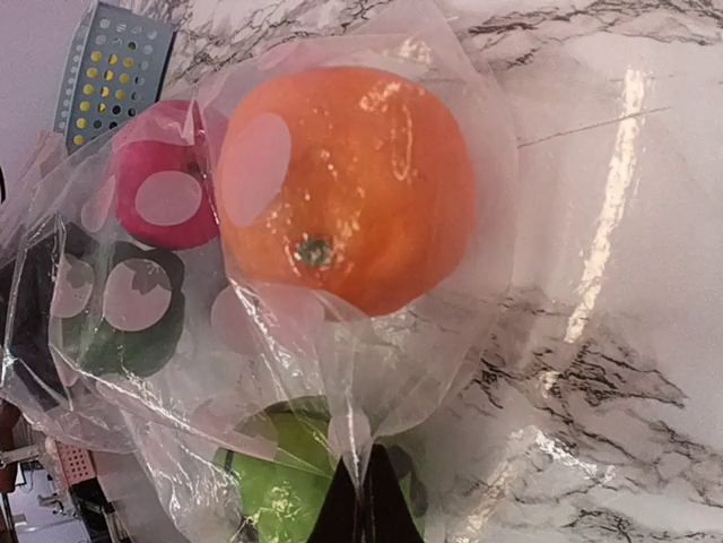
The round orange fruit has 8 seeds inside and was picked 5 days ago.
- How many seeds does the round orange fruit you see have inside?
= The round orange fruit has 8 seeds inside.
- From where the camera is, is the spot at (x=417, y=136) the more distant one compared to the spot at (x=495, y=191)?
= No.
- How far away from the viewer does the orange seen at (x=350, y=182) sit, in centimetres? Digits only.
= 8.2
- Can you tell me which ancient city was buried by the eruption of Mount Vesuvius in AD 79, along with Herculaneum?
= Pompeii was buried by that eruption along with Herculaneum.
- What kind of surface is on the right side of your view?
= A white marble-patterned surface
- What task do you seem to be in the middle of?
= Handling a bag of produce
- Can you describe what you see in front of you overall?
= A clear plastic bag with pale dots lies on a white, marble-patterned surface, with a large orange fruit showing through it. A pinkish-red round item, a dark green item and a bright green round item are also in view, the last one near my dark gripper tips. A grey-blue piece with rows of holes is at the upper left.
- I want the one farther from the camera, the spot at (x=364, y=93) or the spot at (x=560, y=276).
= spot at (x=560, y=276)
